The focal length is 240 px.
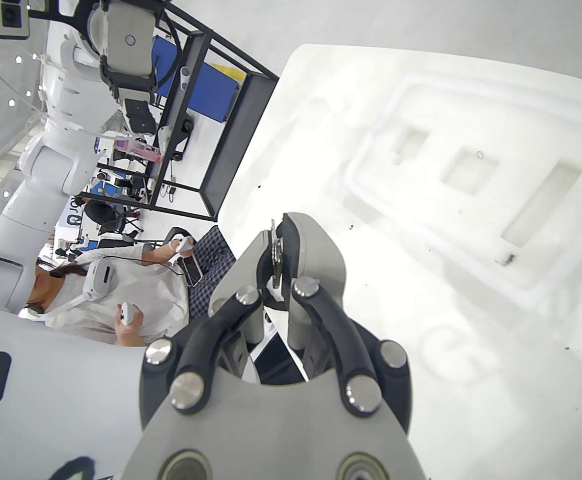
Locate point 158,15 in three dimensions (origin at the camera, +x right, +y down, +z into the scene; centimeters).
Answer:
(-11.6, -19.8, 18.1)

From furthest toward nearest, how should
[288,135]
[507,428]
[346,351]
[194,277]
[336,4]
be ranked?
[336,4], [194,277], [288,135], [507,428], [346,351]

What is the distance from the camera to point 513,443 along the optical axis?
24.4 cm

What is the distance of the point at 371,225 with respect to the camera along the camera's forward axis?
40.5cm

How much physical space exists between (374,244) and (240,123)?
3.644 ft

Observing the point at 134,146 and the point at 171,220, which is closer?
the point at 134,146

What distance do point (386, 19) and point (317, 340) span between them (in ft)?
5.251

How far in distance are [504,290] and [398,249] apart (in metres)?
0.146

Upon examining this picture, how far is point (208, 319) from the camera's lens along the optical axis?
0.076 m

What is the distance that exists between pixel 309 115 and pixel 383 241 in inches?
13.74

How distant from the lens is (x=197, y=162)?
8.510 feet

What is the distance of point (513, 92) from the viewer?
0.835 feet

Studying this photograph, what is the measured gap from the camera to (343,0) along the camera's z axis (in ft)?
4.281

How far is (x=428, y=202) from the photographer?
0.315m

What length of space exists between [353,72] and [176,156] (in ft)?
10.362

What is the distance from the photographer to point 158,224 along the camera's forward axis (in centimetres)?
322.1

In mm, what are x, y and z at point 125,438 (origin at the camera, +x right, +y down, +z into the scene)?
(-266, 321, 353)

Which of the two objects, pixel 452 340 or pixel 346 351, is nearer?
pixel 346 351

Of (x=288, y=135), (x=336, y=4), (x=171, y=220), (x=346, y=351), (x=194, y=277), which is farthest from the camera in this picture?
(x=171, y=220)

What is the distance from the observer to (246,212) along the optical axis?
26.87 inches

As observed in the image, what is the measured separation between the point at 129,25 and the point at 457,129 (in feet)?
1.256

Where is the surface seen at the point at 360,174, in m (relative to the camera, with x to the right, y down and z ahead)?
(0.115, -0.110, 0.390)

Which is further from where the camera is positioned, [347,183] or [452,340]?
[347,183]
